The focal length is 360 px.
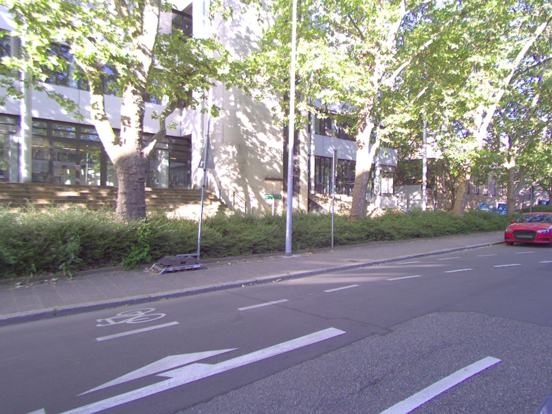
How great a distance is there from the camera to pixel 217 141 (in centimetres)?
1915

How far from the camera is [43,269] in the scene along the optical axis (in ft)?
23.0

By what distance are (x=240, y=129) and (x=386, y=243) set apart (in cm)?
990

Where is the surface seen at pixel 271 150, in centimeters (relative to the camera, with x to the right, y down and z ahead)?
(-23, -314, 2055)

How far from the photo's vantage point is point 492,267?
9221mm

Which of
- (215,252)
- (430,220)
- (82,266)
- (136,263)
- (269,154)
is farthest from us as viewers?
(269,154)

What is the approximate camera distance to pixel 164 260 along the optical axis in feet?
25.9

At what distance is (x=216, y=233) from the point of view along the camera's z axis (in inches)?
381

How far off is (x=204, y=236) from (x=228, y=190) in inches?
389

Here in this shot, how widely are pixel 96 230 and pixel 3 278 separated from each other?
173 cm

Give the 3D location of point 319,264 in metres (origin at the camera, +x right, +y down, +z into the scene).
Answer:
(1.12, 1.43, 9.28)

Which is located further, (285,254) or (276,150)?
(276,150)

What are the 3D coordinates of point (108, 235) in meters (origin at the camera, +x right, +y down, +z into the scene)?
(-3.57, 0.58, 7.69)

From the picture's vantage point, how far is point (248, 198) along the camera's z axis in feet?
64.1

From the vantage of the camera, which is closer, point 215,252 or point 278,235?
point 215,252

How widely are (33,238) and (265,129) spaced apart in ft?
48.2

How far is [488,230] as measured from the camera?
20.2 meters

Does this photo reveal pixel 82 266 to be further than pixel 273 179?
No

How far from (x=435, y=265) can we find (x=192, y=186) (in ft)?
48.2

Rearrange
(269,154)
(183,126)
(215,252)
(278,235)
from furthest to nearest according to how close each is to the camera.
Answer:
(183,126) → (269,154) → (278,235) → (215,252)

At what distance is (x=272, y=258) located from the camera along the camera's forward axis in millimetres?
9877

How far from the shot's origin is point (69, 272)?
23.3 feet

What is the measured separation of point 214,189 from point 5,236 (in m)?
12.6
